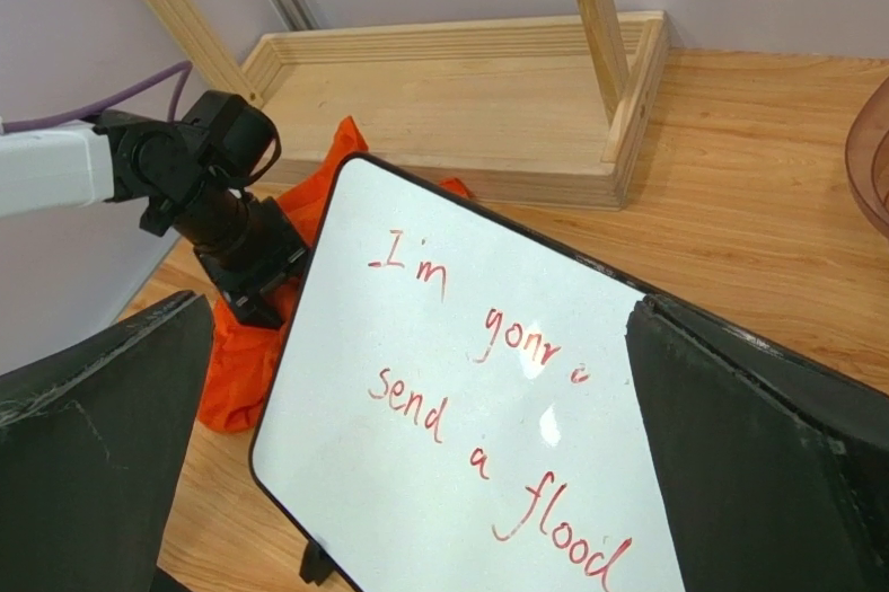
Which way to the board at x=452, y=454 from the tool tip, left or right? right
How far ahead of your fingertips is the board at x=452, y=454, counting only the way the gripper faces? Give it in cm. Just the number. 10.9
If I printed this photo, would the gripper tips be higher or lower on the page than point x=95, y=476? higher
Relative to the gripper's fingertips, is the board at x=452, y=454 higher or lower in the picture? lower
